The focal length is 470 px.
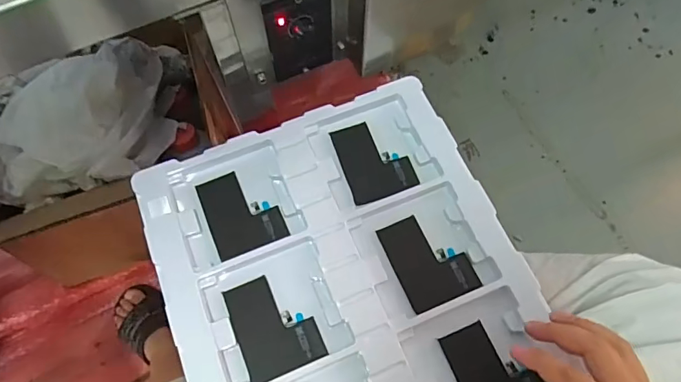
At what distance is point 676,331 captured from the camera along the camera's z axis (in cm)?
41.5

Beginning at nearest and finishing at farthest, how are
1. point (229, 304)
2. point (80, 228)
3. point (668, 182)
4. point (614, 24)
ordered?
point (229, 304) < point (80, 228) < point (668, 182) < point (614, 24)

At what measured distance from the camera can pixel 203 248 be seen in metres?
0.39

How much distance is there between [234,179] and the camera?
419 mm

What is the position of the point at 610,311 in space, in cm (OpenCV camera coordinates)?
(25.6, 11.5, 44.6)

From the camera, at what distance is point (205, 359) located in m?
0.35

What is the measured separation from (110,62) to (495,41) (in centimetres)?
91.1

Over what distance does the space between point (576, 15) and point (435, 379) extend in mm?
1210

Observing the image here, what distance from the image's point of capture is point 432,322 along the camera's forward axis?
1.218ft

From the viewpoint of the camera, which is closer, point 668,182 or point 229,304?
point 229,304

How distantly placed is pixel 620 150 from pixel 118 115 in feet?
3.59

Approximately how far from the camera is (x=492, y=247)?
1.274 feet

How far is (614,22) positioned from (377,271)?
121.3cm

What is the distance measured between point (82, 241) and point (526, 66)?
1.08 meters

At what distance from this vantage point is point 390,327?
1.189ft

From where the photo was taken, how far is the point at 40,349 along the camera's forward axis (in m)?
0.89

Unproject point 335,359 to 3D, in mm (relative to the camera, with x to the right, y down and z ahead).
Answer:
(-4, 129, 360)

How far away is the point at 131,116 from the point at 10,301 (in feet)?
1.53

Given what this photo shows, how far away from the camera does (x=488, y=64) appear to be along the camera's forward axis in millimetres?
1179

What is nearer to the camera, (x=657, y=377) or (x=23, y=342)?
(x=657, y=377)

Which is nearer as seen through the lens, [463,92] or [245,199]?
[245,199]

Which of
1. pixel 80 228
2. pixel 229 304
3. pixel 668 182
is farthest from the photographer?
pixel 668 182

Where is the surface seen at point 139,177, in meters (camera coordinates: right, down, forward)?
(-0.172, -0.011, 0.403)
